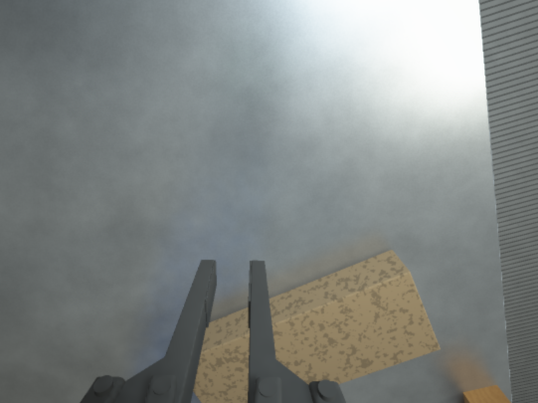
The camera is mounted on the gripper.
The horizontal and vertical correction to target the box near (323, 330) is 59 mm right and 85 mm down.
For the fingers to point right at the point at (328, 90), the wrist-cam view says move up.
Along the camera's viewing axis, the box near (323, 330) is 207 mm out.
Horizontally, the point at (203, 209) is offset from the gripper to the left.
